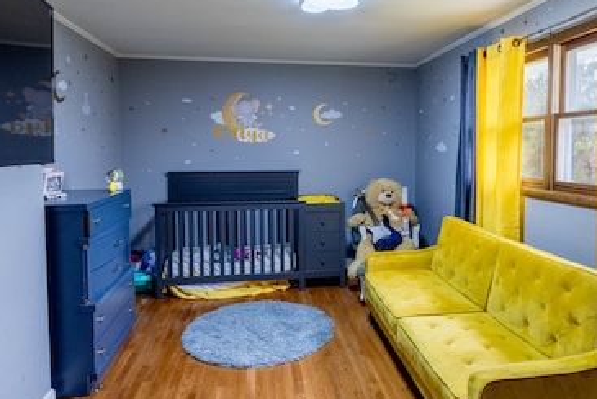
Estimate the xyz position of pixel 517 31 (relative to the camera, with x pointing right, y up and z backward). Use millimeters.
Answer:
(1482, 1130, -2692)

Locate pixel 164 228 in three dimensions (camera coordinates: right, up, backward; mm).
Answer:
(-1180, -247, -4002)

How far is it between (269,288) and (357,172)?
5.12ft

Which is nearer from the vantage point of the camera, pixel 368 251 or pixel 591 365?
pixel 591 365

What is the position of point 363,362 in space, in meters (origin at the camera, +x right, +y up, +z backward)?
(0.43, -1.02, -2.71)

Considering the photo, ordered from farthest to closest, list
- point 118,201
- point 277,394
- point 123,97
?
1. point 123,97
2. point 118,201
3. point 277,394

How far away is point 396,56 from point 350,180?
1.39 meters

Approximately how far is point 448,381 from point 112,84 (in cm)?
383

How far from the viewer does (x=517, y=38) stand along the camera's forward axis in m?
2.57

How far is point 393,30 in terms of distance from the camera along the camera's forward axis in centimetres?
320

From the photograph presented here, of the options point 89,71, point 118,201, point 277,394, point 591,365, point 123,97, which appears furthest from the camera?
point 123,97

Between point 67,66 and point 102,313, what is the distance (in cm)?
181

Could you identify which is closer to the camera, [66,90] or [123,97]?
[66,90]

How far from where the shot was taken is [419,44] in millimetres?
3681

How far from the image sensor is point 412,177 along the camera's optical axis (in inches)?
185

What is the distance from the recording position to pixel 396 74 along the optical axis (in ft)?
15.0

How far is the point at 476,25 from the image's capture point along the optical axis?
3.07 metres

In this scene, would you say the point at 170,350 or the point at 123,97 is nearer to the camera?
the point at 170,350

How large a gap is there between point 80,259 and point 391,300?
5.91 ft

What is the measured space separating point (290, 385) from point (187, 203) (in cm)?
209

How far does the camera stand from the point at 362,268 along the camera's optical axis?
13.0 feet

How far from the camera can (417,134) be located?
181 inches

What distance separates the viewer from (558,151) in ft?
8.06
